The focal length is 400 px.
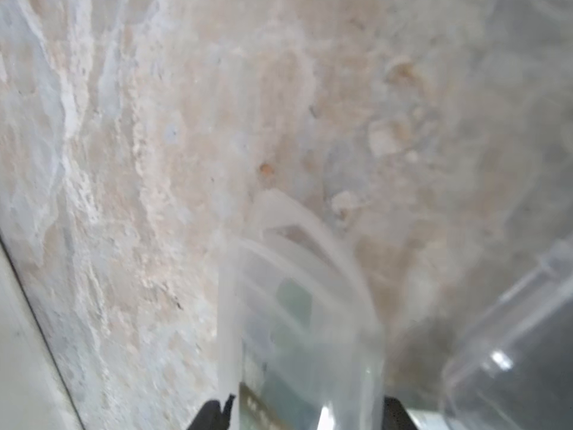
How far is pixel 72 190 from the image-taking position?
0.500 ft

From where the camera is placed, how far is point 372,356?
96 mm

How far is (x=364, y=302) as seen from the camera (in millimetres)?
94

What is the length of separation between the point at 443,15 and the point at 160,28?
0.228ft

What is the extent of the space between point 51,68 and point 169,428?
0.141 m

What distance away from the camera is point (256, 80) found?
0.089m

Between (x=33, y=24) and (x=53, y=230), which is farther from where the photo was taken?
(x=53, y=230)

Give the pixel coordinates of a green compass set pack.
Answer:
(298, 335)

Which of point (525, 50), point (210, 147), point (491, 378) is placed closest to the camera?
point (525, 50)

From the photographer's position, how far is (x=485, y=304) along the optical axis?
0.255ft

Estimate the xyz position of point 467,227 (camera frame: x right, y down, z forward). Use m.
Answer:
(0.034, 0.002, 0.074)

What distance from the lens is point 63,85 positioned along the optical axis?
5.17 inches

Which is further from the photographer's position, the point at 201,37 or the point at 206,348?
the point at 206,348

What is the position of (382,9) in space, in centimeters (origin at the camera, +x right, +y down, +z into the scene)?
(1.7, -3.4, 6.8)

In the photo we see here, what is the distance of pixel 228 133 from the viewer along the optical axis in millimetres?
99

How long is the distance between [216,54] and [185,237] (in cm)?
5.4

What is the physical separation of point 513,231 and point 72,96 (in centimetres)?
13.2

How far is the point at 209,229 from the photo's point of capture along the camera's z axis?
11.7 centimetres
